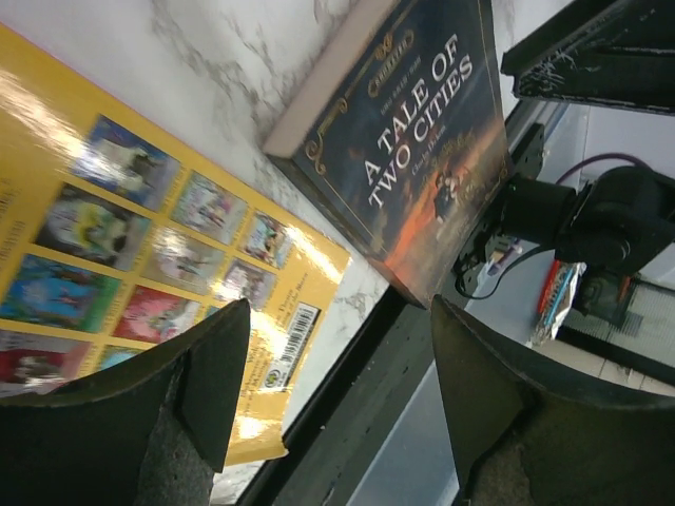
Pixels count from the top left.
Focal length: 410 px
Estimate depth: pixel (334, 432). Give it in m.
0.318
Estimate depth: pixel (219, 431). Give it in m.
0.112
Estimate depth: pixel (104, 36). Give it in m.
0.126
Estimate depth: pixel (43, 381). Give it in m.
0.134
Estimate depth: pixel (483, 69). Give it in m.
0.258
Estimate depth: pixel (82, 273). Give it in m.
0.136
